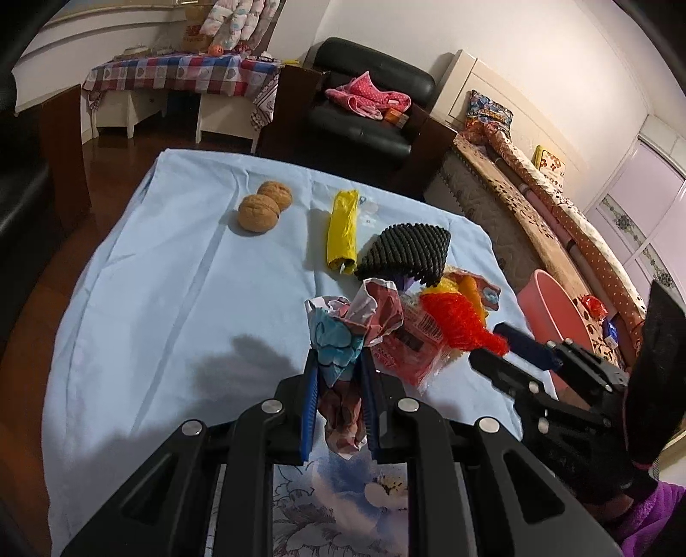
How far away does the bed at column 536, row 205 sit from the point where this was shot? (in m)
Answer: 0.896 m
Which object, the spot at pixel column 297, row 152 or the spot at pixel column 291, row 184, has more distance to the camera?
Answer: the spot at pixel column 297, row 152
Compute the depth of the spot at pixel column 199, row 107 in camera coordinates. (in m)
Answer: 1.019 m
